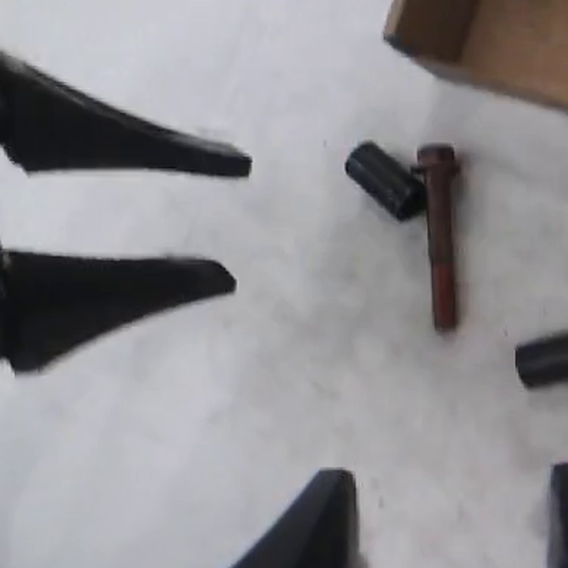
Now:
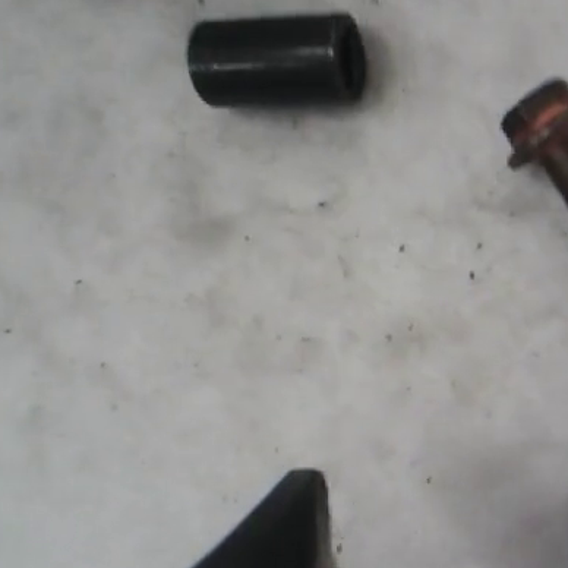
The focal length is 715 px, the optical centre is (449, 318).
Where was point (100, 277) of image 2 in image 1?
[474, 511]
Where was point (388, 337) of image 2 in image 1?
out of view
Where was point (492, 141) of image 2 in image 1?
out of view
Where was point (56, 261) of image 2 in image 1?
[443, 506]
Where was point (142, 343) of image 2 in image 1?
[512, 549]
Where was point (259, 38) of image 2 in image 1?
[558, 347]
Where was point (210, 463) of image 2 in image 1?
out of view
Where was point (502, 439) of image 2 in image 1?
out of view
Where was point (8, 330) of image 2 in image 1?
[419, 559]
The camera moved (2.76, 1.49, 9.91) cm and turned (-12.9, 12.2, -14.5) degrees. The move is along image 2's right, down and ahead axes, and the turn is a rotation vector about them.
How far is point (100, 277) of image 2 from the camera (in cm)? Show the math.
Match in image 1: (474, 511)
Lens distortion: small
With the camera's turn undone = (474, 511) rotated by (12.9, -12.2, 14.5) degrees = (294, 330)
Disparity in x = 294 - 100 = 194 px
Pixels from centre = 294 - 449 = -155 px
Depth = (focal length * move right - pixels from centre * move ahead) / disparity = (715 * 2.76 - (-155) * 9.91) / 194 = (1973.4 - (-1536.05)) / 194 = 3509.45 / 194 = 18.1 cm
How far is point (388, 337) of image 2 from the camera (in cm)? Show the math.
Match in image 1: out of view, so can't triangulate
Depth by eye ≈ 16.6 cm
